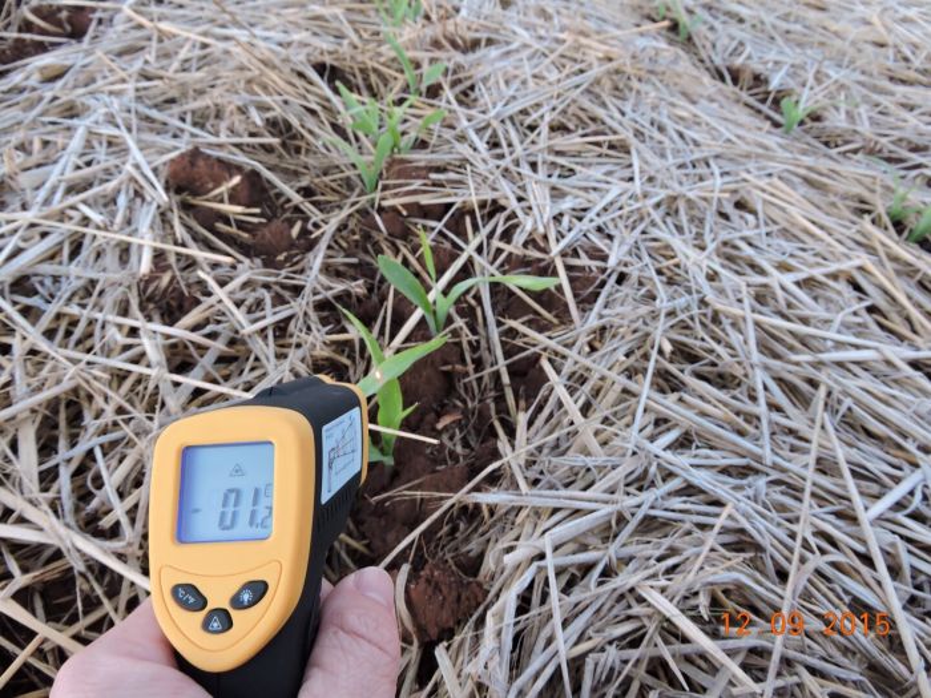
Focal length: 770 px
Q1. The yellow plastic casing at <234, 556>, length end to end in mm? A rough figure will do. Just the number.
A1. 70

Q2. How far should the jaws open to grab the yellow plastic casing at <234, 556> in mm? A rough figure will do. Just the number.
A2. 42

